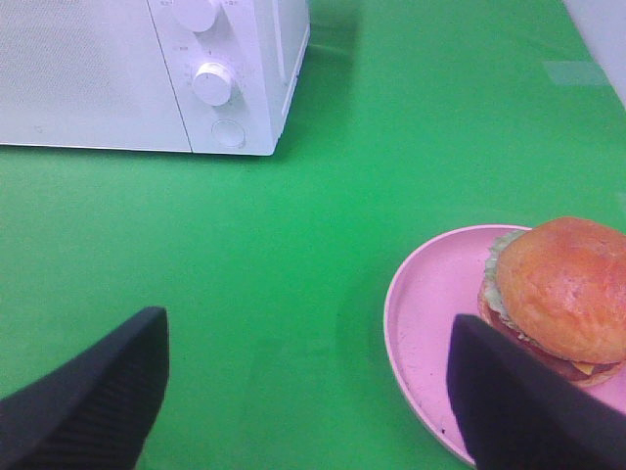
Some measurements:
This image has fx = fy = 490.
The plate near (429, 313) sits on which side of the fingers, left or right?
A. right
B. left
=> A
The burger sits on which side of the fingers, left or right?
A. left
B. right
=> B
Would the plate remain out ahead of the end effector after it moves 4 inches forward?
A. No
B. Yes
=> B
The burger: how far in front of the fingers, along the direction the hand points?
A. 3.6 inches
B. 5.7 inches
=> B
